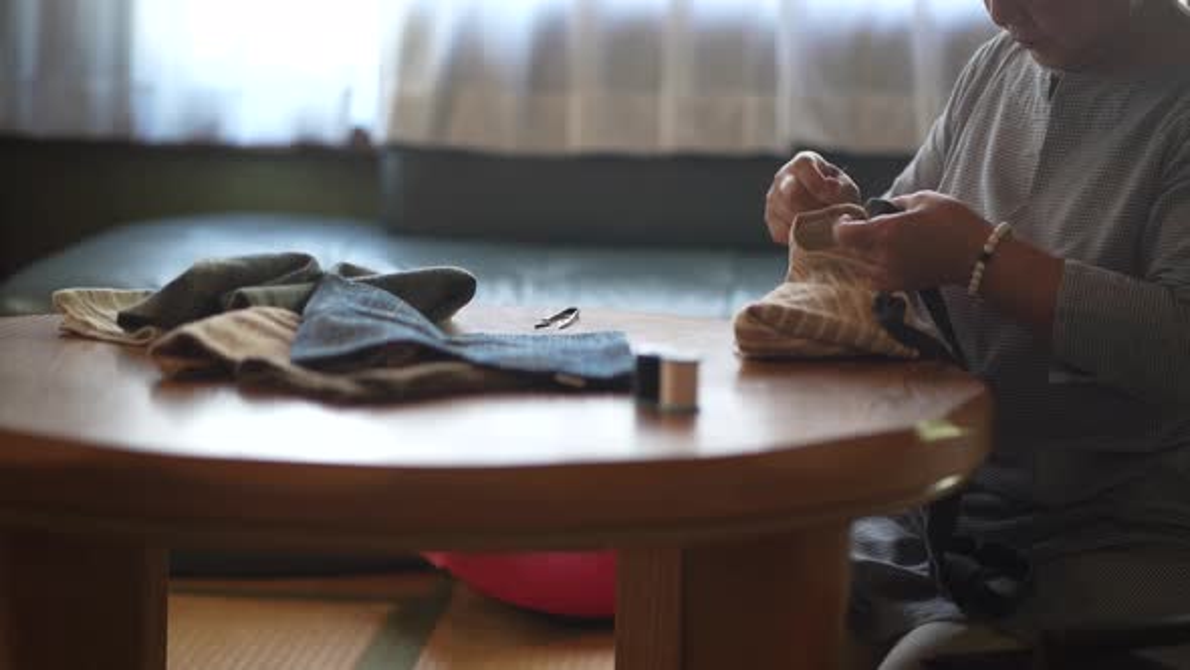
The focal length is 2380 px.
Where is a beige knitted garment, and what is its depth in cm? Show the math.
Pixel: (819, 313)
Edges: (741, 311), (932, 325)
Apparent span = √((932 − 741)² + (325 − 311)²) = 192 px
Actual span ≈ 16.9 cm
Distance = focal length × actual span ÷ apparent span = 2380 × 16.9 ÷ 192 = 209.5 cm
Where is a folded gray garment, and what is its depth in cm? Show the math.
Pixel: (287, 289)
Edges: (117, 317), (472, 281)
Apparent span = √((472 − 117)² + (317 − 281)²) = 357 px
Actual span ≈ 32.8 cm
Distance = focal length × actual span ÷ apparent span = 2380 × 32.8 ÷ 357 = 218.7 cm
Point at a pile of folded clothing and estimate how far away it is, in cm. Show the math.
Pixel: (337, 333)
Edges: (55, 305), (632, 362)
Apparent span = √((632 − 55)² + (362 − 305)²) = 580 px
Actual span ≈ 49.6 cm
Distance = focal length × actual span ÷ apparent span = 2380 × 49.6 ÷ 580 = 203.5 cm
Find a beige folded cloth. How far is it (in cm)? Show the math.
Pixel: (271, 364)
Edges: (154, 344), (537, 384)
Apparent span = √((537 − 154)² + (384 − 344)²) = 385 px
Actual span ≈ 32.1 cm
Distance = focal length × actual span ÷ apparent span = 2380 × 32.1 ÷ 385 = 198.4 cm
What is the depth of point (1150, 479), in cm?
221.0
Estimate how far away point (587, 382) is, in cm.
196.9
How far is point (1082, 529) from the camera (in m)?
2.198
